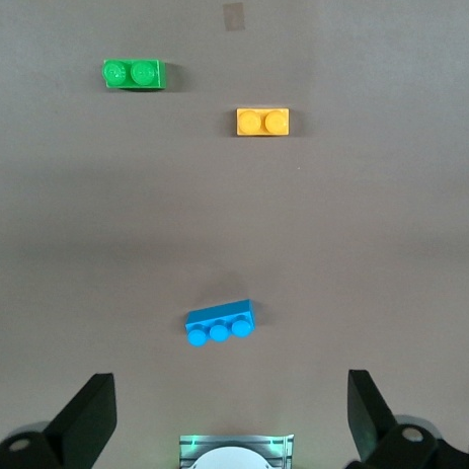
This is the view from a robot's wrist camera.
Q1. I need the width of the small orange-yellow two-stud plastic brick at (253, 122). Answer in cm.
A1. Roughly 3.2 cm.

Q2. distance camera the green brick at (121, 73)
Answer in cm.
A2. Roughly 44.0 cm from the viewpoint.

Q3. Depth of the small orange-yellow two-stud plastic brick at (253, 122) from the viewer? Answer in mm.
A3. Its depth is about 465 mm.

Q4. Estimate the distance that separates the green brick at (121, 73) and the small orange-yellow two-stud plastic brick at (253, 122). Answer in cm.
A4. 15.9 cm

